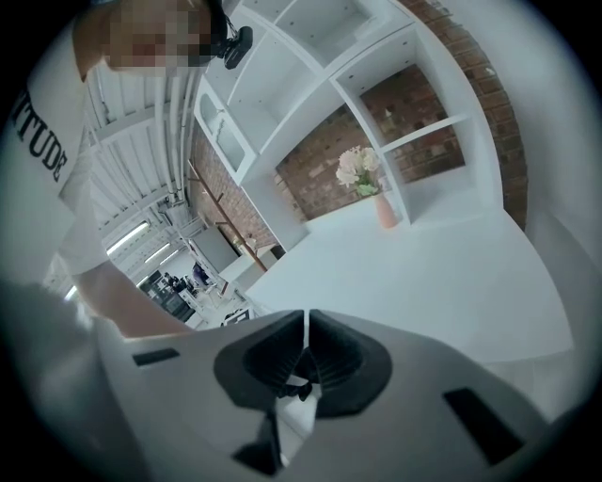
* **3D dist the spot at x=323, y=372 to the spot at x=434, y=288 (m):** 0.279
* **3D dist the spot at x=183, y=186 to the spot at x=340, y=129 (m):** 3.129
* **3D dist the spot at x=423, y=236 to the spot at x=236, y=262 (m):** 2.240
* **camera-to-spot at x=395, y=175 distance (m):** 0.375
